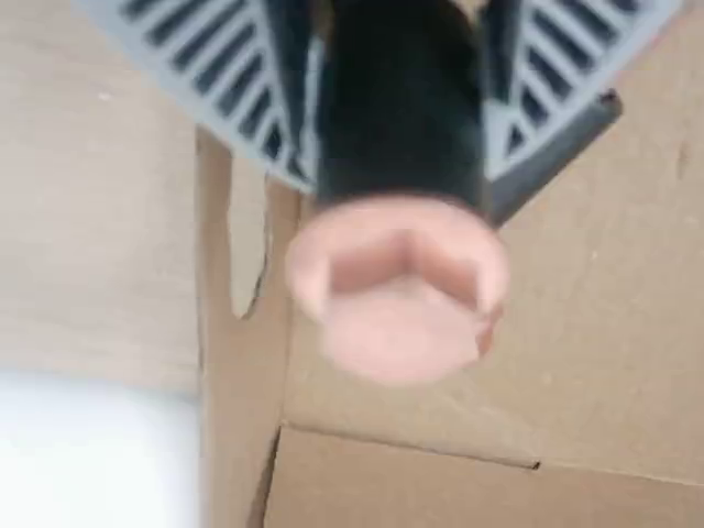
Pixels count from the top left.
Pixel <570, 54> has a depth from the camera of 9.5 cm.
